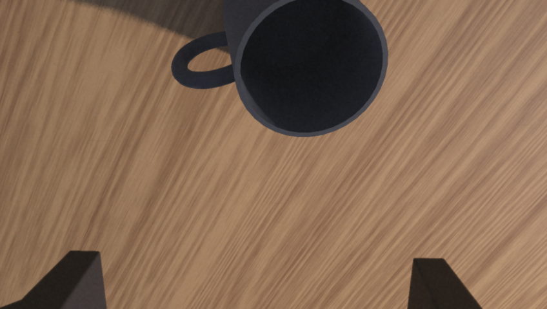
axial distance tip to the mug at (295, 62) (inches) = 10.7
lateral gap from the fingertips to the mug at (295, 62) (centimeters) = 1.5 to the right
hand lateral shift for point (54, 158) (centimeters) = 17.2 to the left
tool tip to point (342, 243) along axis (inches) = 12.9
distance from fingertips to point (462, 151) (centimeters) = 37.2
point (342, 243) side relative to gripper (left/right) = right
